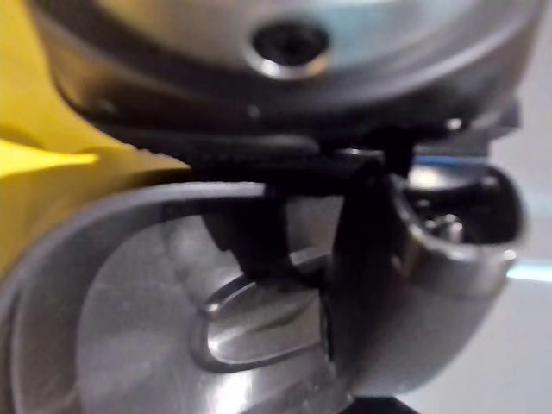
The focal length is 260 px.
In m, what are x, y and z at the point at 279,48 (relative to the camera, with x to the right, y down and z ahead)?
(-0.002, -0.029, 0.043)

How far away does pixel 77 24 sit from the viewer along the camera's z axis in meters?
0.039

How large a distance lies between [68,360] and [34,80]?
93 mm

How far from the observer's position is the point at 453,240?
0.158 feet

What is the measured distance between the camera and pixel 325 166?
0.068 meters

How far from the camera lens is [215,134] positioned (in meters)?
0.054

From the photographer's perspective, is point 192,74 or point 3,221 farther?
point 3,221

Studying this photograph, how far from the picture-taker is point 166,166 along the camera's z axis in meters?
0.074

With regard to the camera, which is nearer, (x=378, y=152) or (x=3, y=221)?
(x=378, y=152)

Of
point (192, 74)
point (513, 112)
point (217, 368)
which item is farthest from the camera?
point (217, 368)

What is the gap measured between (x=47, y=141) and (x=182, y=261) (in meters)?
0.070

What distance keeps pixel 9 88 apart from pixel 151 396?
12.0 centimetres

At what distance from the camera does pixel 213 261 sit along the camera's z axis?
9.0 centimetres

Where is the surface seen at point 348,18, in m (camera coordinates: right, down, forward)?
(0.009, -0.031, 0.039)

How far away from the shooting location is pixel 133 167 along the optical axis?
8.1 centimetres

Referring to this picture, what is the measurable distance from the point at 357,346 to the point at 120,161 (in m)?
0.092

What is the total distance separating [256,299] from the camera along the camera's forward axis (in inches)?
4.00

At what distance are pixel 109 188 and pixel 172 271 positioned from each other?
3.2cm

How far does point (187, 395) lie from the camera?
10.7cm

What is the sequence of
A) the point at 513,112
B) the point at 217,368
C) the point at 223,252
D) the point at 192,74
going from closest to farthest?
the point at 192,74
the point at 513,112
the point at 223,252
the point at 217,368

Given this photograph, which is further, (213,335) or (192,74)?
(213,335)

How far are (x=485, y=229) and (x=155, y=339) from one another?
10.7cm

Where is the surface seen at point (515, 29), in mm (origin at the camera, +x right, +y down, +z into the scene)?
(42, -36, 46)
